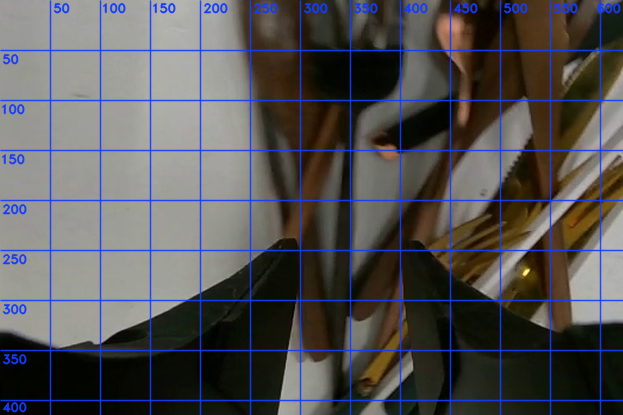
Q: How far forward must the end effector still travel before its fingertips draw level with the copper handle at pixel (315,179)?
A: about 0.03 meters
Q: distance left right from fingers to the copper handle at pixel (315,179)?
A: 0.01 meters left
